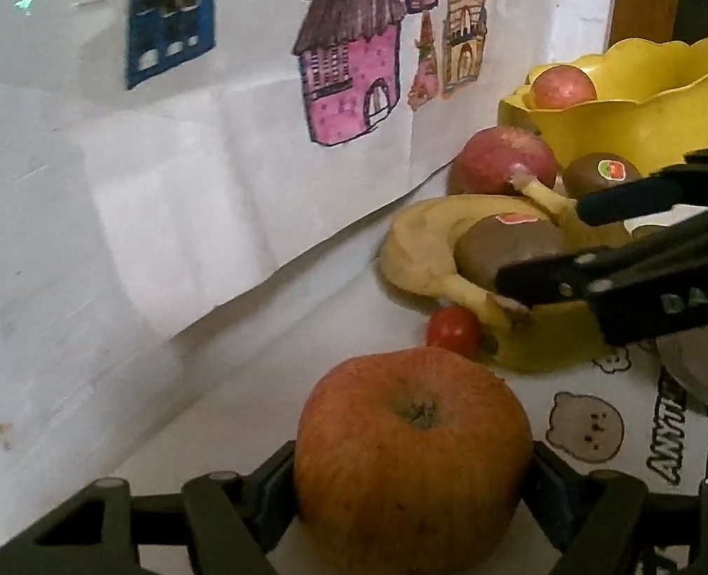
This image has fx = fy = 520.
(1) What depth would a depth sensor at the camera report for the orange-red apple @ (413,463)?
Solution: About 11 centimeters.
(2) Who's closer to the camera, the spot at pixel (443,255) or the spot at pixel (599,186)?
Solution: The spot at pixel (443,255).
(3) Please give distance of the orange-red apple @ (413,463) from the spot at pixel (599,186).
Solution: About 31 centimeters.
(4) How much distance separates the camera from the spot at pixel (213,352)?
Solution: About 20 centimeters.
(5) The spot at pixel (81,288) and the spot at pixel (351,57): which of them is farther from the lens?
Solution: The spot at pixel (351,57).
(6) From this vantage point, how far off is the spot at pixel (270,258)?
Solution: About 19 centimeters.
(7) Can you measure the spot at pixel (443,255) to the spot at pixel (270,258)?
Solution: About 9 centimeters.
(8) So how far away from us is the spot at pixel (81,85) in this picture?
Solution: About 12 centimeters.
